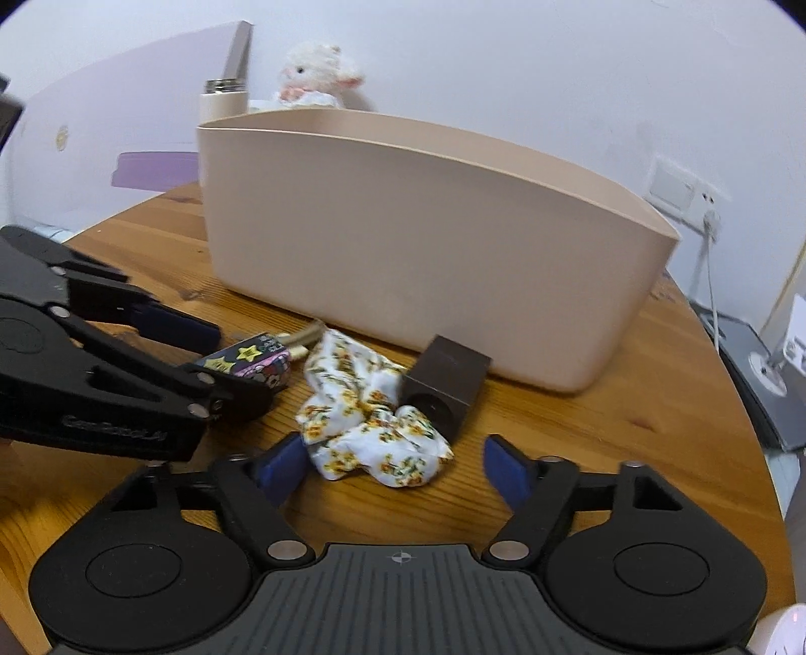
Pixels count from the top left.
Hmm, which would you say is smaller in real life, the tall beige bin at column 428, row 251 or the brown block at column 448, row 382? Return JSON. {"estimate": "brown block"}
Which way, up or down in the image, would the floral fabric scrunchie have to slide to end up at the tall beige bin at column 428, row 251? Return JSON. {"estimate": "up"}
which way does the brown block at column 448, row 382 need to move to get to the beige hair clip? left or right? Return JSON. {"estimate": "left"}
Which side of the image would the tall beige bin at column 428, row 251 move toward on its way to the beige hair clip, the left or the right? Return JSON. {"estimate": "left"}
